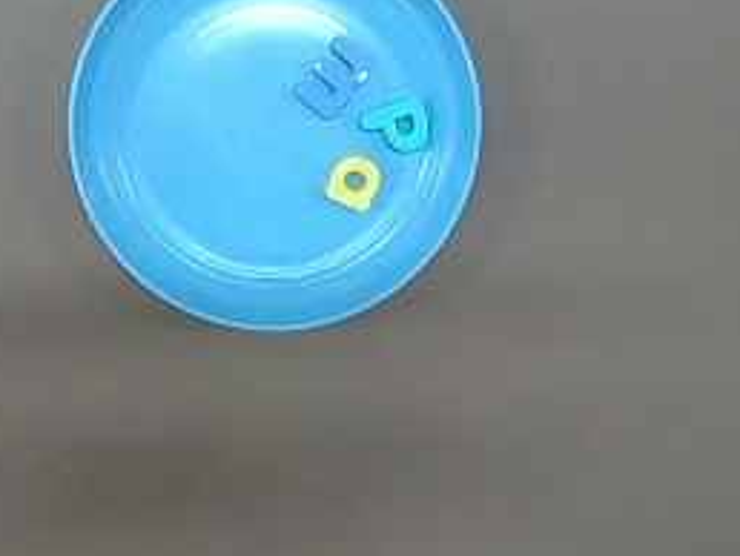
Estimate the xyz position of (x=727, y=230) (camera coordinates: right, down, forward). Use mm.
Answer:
(180, -24, 596)

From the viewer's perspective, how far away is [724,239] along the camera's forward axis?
59.7 centimetres

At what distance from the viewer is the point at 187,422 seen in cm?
57.9

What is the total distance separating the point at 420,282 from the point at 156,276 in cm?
13.6

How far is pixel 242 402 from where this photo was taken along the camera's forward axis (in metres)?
0.581

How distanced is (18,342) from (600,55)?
0.327 meters

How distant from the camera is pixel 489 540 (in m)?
0.614

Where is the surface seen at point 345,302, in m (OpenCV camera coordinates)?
(-0.013, 0.012, 0.555)

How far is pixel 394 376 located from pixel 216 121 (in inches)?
6.38

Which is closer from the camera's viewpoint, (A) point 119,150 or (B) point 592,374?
(A) point 119,150

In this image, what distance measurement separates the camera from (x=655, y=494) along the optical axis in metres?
0.621

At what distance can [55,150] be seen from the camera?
0.541 meters

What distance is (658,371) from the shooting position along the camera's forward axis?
607 mm

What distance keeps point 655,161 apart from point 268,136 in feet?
0.643

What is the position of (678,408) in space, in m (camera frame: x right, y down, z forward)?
(0.160, 0.069, 0.613)

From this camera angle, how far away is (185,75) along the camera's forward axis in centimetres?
53.6

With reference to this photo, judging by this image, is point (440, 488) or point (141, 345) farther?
point (440, 488)

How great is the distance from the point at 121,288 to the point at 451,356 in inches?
6.88

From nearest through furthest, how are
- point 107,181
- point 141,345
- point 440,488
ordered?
point 107,181, point 141,345, point 440,488

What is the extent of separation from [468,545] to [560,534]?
0.050m

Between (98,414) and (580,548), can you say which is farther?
(580,548)

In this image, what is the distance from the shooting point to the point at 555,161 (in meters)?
0.576

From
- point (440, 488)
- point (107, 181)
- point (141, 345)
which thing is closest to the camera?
point (107, 181)
